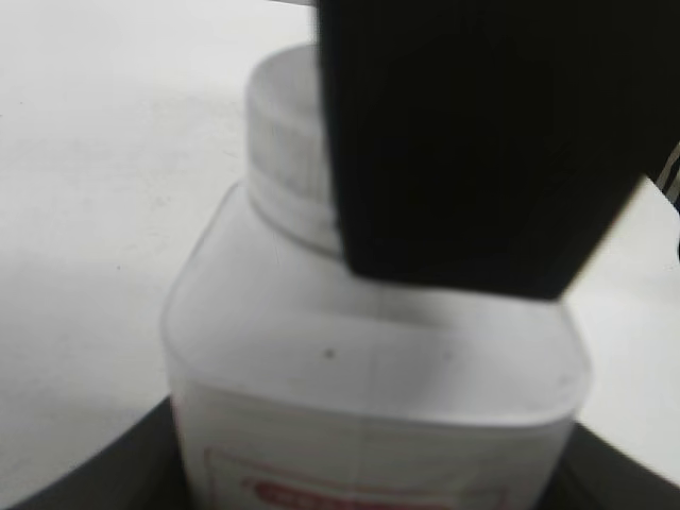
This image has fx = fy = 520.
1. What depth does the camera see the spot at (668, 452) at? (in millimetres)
Looks like 172 millimetres.
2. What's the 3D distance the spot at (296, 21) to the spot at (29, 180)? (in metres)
Best guess: 0.370 metres.
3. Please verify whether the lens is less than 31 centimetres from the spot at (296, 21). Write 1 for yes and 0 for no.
0
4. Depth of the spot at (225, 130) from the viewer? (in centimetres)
It's about 32.7 centimetres away.
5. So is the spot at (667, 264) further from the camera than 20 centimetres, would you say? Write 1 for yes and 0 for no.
1
